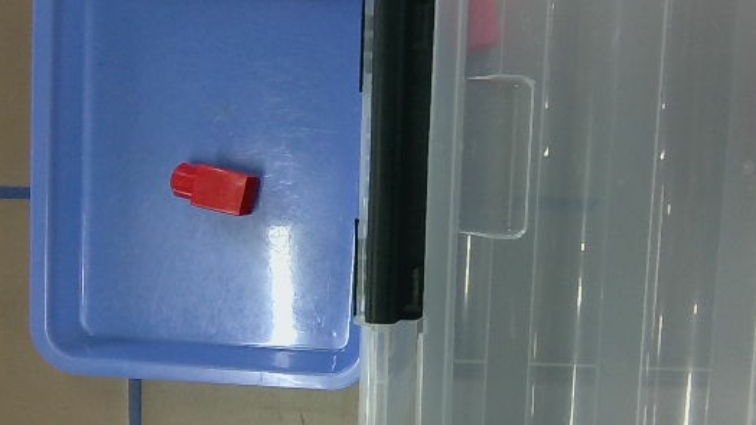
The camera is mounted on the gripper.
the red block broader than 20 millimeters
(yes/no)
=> yes
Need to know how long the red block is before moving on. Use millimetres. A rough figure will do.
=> 63 millimeters
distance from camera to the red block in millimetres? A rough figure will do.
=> 494 millimeters
